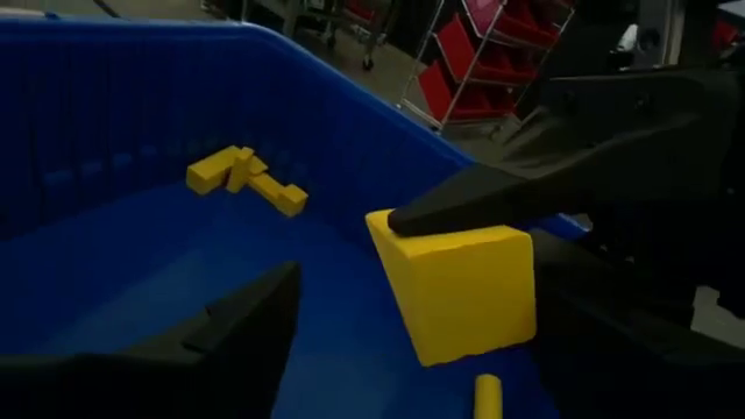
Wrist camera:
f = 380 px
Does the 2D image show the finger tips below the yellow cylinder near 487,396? no
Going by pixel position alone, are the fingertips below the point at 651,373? no
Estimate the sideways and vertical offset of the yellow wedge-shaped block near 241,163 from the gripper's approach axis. left by 0.191 metres and down by 0.055 metres
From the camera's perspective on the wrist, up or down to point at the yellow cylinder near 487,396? down
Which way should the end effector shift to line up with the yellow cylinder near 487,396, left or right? right
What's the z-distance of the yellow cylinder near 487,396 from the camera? about 0.409 metres
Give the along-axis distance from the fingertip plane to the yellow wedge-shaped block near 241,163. about 0.400 metres
